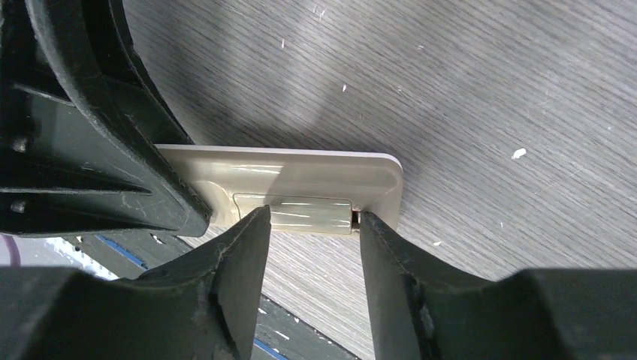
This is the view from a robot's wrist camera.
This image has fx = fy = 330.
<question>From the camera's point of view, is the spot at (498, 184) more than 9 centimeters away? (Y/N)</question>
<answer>Y</answer>
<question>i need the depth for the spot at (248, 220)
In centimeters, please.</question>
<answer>around 12.4 centimeters</answer>
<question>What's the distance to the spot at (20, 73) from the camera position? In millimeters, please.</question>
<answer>around 95 millimeters</answer>
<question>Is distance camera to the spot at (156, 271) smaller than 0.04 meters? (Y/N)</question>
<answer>N</answer>
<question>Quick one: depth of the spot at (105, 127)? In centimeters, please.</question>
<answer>around 10.9 centimeters</answer>
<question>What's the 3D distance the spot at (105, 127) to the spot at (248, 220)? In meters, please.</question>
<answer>around 0.058 meters</answer>
